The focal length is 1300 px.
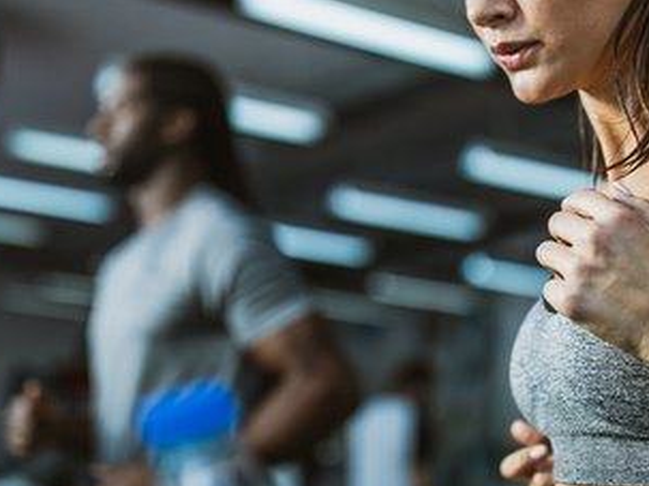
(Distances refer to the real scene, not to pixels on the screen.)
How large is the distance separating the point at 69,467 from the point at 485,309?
11.9m

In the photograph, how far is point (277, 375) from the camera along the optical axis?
2.02 metres

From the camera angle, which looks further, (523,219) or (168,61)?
(523,219)

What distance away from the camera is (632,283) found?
621mm

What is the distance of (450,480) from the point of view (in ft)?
39.5

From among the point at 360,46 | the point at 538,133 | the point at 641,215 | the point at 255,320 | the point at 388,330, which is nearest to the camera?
the point at 641,215

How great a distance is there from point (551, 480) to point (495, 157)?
6.69 meters

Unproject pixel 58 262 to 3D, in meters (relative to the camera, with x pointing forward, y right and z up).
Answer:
(14.69, -3.00, -0.22)

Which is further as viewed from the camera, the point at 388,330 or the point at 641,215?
the point at 388,330

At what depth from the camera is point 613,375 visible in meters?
0.70

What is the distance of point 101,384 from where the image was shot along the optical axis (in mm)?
1994

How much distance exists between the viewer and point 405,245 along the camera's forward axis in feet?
41.6

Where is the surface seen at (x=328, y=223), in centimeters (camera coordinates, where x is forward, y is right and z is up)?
(1198, 4, 18)

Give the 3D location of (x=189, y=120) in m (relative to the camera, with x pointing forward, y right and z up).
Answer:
(2.23, -0.23, 0.21)

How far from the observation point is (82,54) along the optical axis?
27.5 feet

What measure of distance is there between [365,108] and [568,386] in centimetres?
845

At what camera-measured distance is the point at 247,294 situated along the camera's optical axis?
1.97 m

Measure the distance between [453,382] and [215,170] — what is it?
11999 mm

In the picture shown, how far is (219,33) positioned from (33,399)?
6172 millimetres

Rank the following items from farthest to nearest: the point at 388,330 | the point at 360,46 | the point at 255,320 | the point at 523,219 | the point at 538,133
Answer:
the point at 388,330, the point at 523,219, the point at 538,133, the point at 360,46, the point at 255,320

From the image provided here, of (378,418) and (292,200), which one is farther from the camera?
(292,200)

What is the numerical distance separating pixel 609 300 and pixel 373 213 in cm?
973

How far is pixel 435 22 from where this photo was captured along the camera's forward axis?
537 centimetres
